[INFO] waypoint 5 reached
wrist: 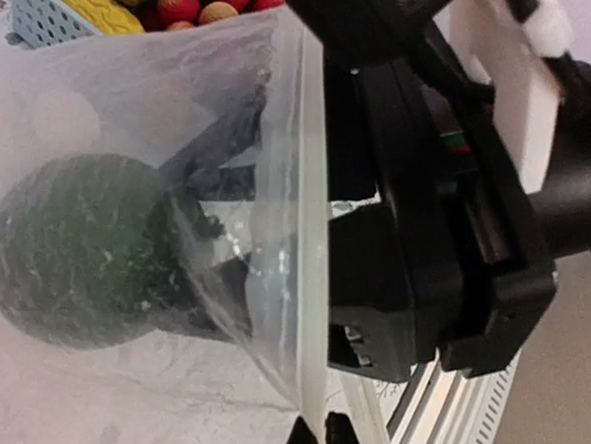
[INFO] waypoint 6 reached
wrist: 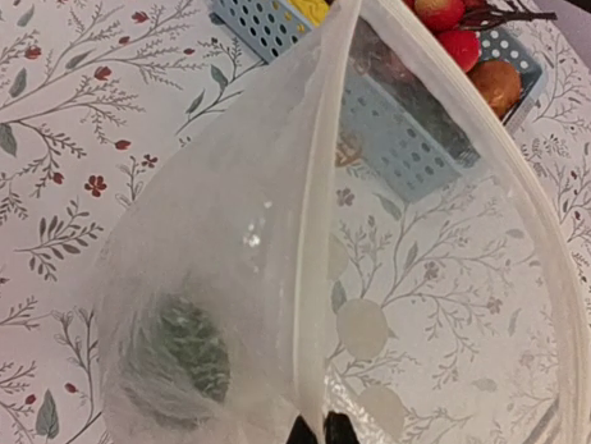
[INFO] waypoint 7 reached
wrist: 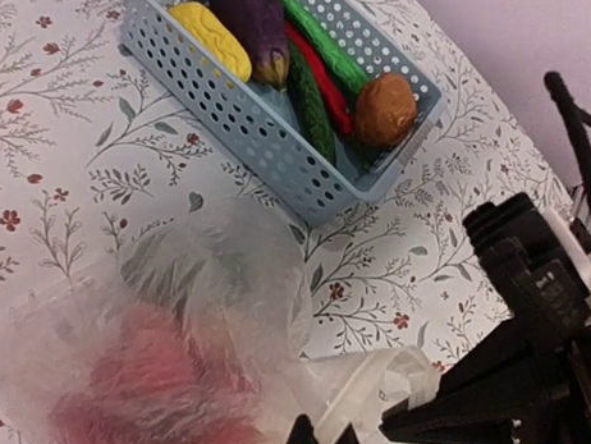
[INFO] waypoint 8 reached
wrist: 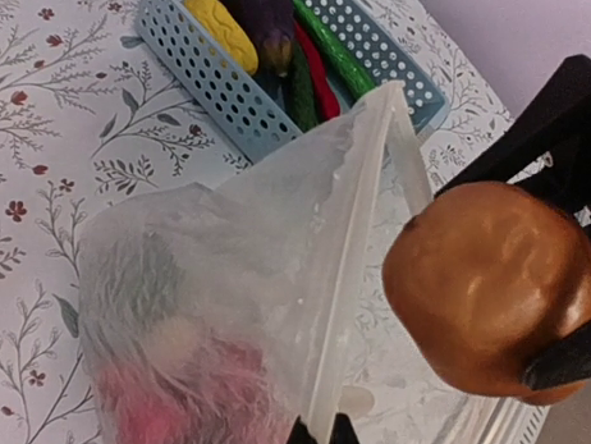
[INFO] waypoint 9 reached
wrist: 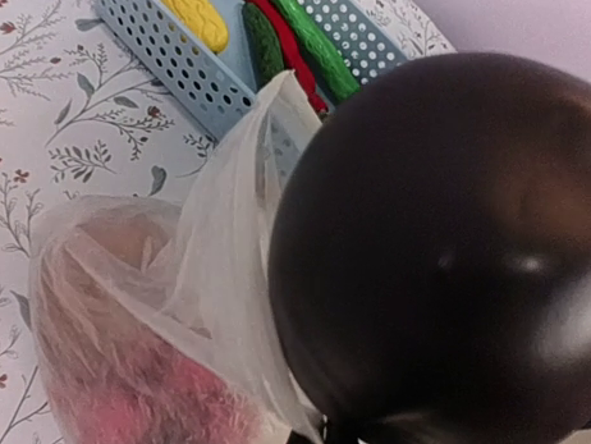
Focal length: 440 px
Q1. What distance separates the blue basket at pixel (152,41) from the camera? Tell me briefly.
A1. The depth is 13.4 in.

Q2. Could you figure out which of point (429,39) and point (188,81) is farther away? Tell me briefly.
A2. That's point (429,39).

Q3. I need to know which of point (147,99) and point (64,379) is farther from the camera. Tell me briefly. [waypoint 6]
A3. That would be point (147,99).

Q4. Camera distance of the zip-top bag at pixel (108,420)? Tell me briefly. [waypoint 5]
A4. About 10.1 in.

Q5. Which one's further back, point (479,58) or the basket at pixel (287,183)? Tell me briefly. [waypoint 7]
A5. I'd go with point (479,58).

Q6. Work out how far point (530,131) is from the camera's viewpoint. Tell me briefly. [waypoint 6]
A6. Around 18.2 in.

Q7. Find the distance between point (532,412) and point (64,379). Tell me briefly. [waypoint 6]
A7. Around 15.3 in.

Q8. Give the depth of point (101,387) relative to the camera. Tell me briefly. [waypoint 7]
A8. Close to 10.3 in.

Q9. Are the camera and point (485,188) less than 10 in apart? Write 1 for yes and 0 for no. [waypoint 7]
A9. 0

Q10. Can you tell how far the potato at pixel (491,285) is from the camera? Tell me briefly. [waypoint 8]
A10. Looks like 4.0 in.

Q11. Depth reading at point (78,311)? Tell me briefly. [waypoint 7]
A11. Depth: 11.1 in.

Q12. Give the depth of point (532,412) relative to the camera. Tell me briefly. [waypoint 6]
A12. 13.3 in, roughly.

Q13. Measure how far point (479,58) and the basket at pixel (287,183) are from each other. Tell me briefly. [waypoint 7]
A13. 22.5 in or so.

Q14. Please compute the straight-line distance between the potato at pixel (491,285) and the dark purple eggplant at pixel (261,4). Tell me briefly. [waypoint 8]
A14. They're about 15.3 in apart.

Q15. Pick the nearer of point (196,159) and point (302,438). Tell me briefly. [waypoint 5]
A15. Point (302,438) is nearer.

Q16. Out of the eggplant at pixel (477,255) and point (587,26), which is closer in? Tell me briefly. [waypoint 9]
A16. The eggplant at pixel (477,255), I think.

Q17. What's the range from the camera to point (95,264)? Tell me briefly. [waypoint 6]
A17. Depth: 11.2 in.

